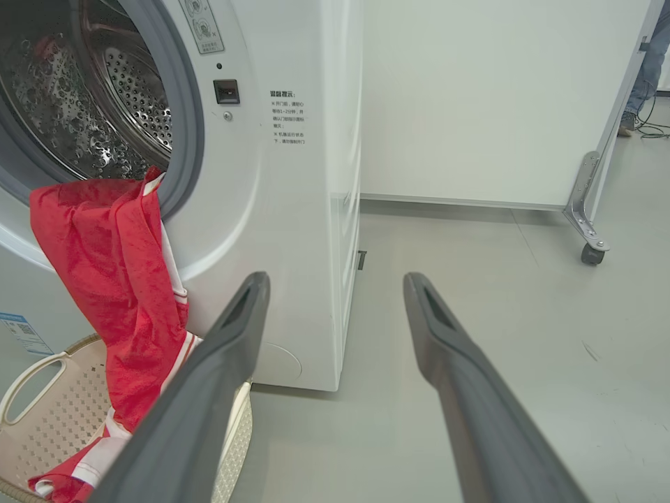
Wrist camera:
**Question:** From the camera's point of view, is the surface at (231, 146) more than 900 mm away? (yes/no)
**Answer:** No.

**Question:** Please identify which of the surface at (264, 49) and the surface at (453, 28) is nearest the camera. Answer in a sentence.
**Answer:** The surface at (264, 49) and the surface at (453, 28) differ in depth, and the closer of them is the surface at (264, 49).

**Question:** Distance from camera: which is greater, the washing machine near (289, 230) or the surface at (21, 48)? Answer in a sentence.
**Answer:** Measured from the camera, the farther of the washing machine near (289, 230) and the surface at (21, 48) is the surface at (21, 48).

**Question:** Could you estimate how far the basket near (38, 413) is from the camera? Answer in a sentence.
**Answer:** In camera coordinates, the basket near (38, 413) has a depth of 398 mm.

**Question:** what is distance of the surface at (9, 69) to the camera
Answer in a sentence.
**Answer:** Along the camera's viewing axis, the surface at (9, 69) is 427 mm out.

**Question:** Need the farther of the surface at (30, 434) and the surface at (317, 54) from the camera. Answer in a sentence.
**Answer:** Comparing the surface at (317, 54) and the surface at (30, 434), the more distant object is the surface at (30, 434).

